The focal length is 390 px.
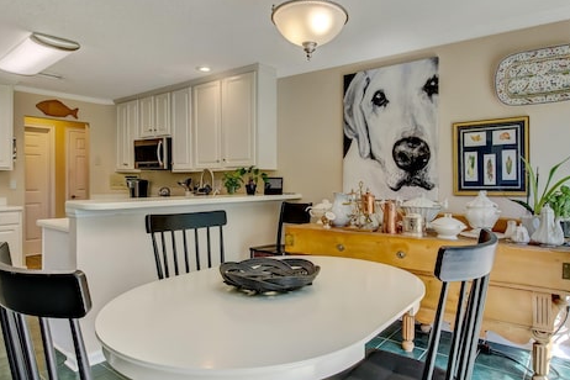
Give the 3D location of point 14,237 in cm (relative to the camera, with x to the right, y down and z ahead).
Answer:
(-297, 52, 439)

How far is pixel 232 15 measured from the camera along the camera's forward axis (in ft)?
8.63

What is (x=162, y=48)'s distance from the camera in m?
3.34

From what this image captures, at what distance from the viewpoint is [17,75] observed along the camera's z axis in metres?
4.20

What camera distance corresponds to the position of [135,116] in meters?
5.23

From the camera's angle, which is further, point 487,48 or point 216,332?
point 487,48

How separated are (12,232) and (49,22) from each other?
2.63m

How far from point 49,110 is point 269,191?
3138mm

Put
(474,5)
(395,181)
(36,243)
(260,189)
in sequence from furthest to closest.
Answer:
(36,243), (260,189), (395,181), (474,5)

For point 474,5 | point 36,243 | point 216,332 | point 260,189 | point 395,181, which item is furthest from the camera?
point 36,243

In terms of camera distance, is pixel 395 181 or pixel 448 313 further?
pixel 395 181

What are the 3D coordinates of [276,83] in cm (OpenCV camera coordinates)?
(-8, -111, 406)

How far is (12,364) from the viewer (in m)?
0.92

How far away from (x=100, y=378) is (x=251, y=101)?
8.55ft

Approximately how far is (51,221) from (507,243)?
301cm

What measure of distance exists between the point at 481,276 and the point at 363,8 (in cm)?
198

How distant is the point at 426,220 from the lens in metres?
2.69

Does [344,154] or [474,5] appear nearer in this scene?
[474,5]

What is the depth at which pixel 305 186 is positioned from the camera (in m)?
3.91

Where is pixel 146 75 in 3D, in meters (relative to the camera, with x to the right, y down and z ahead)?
(-1.50, -1.24, 4.24)

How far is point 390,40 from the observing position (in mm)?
3071

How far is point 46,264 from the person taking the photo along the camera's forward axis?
293cm

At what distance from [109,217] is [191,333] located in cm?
168
